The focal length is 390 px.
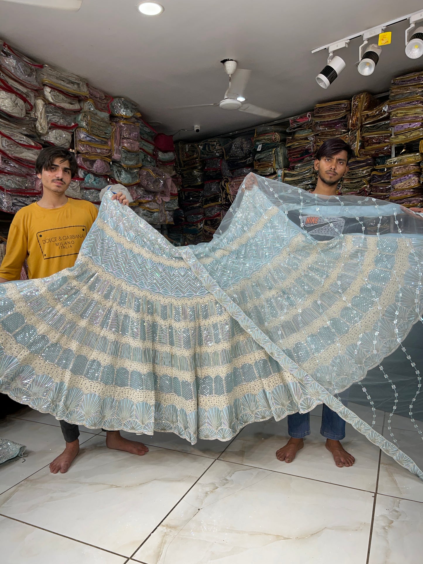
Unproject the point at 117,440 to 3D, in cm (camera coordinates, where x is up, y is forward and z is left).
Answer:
(-76, 188, 45)

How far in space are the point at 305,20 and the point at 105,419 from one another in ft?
8.90

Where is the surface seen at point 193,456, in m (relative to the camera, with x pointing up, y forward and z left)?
(-0.80, 1.81, 0.08)

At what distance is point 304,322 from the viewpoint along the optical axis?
167 centimetres

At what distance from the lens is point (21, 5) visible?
7.71 ft

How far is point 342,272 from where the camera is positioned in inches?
66.4

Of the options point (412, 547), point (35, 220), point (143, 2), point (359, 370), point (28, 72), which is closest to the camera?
point (412, 547)

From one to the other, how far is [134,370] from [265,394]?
558 millimetres

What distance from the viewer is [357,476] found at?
63.7 inches

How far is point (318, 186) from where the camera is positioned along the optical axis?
7.48 feet

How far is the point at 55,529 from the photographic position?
1351mm

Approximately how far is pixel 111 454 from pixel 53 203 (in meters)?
1.26

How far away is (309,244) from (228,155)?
3418mm

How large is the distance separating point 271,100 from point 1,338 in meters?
3.47

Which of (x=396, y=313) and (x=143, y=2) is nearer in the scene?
(x=396, y=313)

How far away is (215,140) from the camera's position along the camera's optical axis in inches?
193

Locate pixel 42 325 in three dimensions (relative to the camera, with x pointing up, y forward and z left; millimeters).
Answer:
(-172, 1577, 675)

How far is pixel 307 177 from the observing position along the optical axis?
4.29m

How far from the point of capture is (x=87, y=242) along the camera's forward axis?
1733mm

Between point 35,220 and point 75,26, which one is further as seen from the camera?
point 75,26

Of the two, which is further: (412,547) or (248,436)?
(248,436)

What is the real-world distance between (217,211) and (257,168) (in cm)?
76

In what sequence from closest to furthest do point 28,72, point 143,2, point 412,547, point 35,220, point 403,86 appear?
point 412,547
point 35,220
point 143,2
point 28,72
point 403,86
